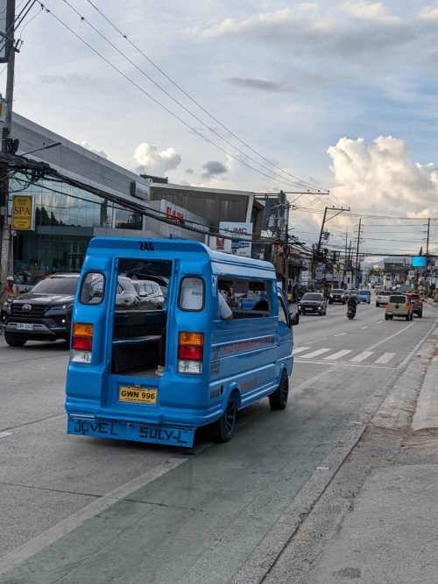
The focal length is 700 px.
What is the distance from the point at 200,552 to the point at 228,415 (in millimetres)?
3541

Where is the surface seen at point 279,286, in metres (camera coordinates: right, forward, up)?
(0.92, 10.65, 0.08)

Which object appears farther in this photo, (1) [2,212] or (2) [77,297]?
(1) [2,212]

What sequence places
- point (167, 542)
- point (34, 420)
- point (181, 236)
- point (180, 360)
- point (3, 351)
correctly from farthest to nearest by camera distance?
point (181, 236)
point (3, 351)
point (34, 420)
point (180, 360)
point (167, 542)

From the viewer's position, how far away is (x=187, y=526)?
5.29m

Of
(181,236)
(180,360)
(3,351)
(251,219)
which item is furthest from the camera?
(251,219)

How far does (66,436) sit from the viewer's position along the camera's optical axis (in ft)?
26.7

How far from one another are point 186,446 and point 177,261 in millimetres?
1948

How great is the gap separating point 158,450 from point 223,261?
221 cm

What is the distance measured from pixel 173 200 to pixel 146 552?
7295 centimetres

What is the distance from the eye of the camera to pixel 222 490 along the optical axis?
6324 mm

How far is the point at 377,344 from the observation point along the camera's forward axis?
26578 mm

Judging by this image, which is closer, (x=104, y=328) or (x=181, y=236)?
(x=104, y=328)

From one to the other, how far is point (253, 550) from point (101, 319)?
349cm

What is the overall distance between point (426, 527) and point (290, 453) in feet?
9.05

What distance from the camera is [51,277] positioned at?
19.3 m

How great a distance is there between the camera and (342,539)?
519cm

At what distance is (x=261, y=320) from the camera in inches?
372

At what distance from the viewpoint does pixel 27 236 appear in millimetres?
42469

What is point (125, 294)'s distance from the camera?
8.73 meters

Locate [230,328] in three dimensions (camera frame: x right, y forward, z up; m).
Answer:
(0.13, 7.98, -0.42)

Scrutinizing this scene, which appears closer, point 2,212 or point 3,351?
point 3,351

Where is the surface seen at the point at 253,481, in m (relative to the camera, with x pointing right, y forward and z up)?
(0.33, 6.73, -1.82)
